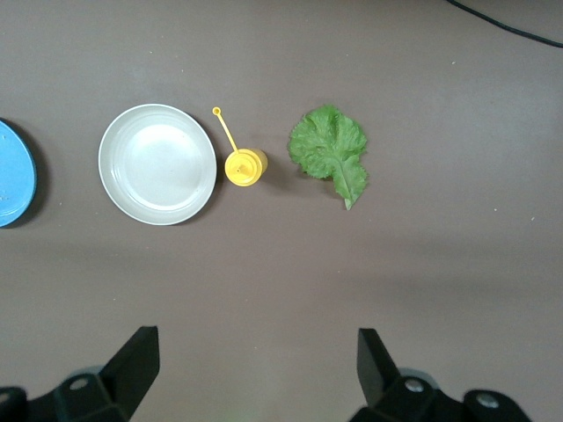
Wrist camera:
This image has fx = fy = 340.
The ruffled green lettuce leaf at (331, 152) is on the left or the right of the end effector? Hmm, right.
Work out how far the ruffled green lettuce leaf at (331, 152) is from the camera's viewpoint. Depth: 55 cm.
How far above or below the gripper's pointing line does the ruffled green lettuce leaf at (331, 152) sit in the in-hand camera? Approximately 11 cm up.
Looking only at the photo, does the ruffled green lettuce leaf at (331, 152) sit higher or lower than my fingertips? The ruffled green lettuce leaf at (331, 152) is higher in the photo.
